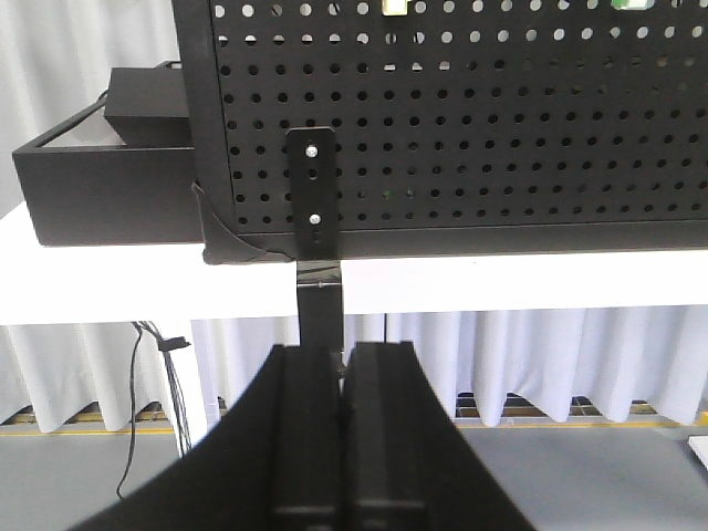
Can you see whether point column 561, row 492 or point column 169, row 187 is farther from the camera?
=> point column 561, row 492
between point column 686, row 350 and point column 237, row 201 which is further from camera
=> point column 686, row 350
Check whether point column 75, row 185 lies at a greater depth than point column 488, row 320. Yes or no?
=> no
Distance from camera to point column 455, row 285: does it exceed 80 cm? Yes or no?
=> no
